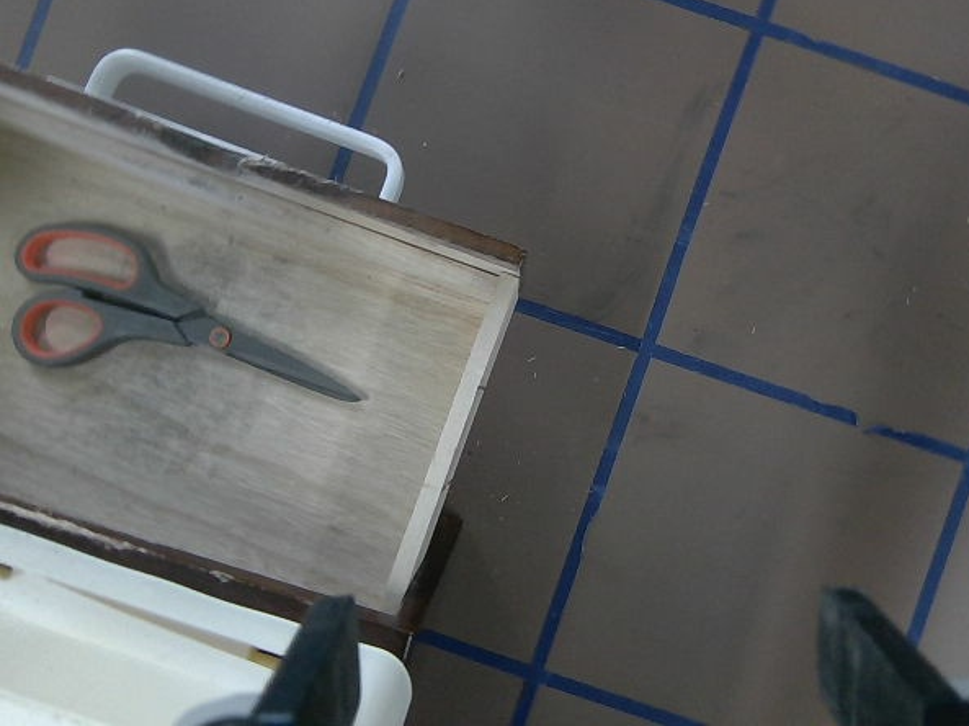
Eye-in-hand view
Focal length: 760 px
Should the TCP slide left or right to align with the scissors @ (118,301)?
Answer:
Left.
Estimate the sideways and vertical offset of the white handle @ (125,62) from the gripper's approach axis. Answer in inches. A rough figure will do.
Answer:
Left 9 in and up 7 in.
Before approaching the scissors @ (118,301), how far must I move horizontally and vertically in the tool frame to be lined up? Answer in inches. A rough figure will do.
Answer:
Left 9 in and up 2 in.
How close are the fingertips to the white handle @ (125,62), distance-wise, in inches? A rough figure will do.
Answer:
15 in.
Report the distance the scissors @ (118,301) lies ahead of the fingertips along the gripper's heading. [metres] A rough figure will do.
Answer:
0.25 m.
